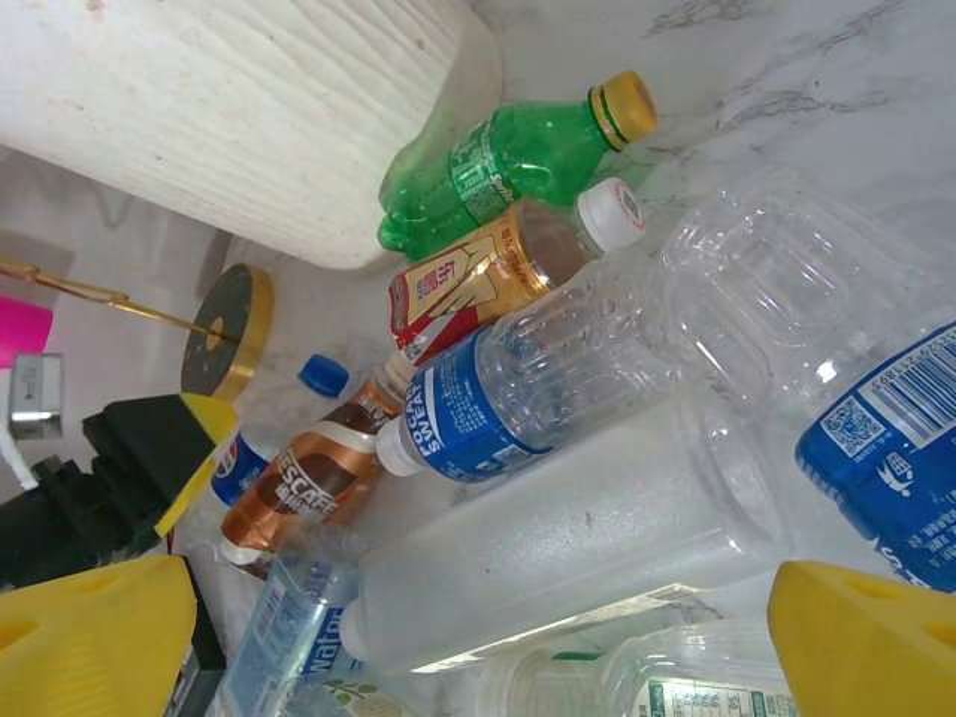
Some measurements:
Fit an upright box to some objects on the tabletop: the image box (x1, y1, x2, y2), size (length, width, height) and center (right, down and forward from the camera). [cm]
- frosted plastic bottle: [342, 387, 792, 674]; [20.0, 5.6, 5.6]; [2.2, 8.6, 23.3] cm

